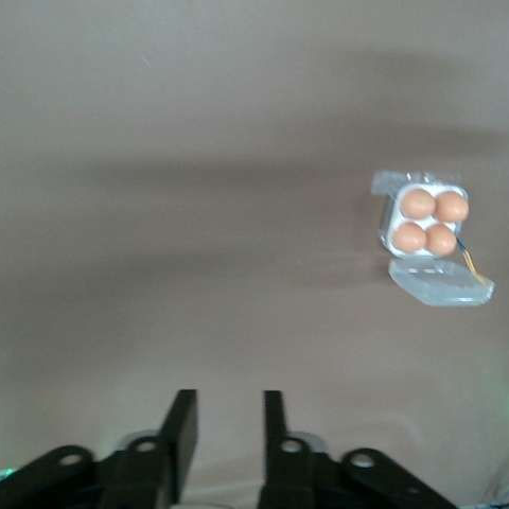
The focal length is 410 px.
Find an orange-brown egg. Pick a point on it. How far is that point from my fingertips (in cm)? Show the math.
Where the fingertips would meet: at (229, 414), depth ~ 16.4 cm
Orange-brown egg: at (441, 241), depth ~ 54.1 cm
Ahead = object depth - fingertip depth = 54.1 - 16.4 = 37.7 cm
Right of the fingertips ~ 25.6 cm
Down from the fingertips ~ -8.6 cm
Straight-line distance = sqrt(ahead**2 + right**2 + down**2) = sqrt(37.7**2 + 25.6**2 + (-8.6)**2) = 46.4 cm
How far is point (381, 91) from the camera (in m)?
0.496
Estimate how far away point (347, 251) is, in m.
0.581
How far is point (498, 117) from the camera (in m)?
0.543
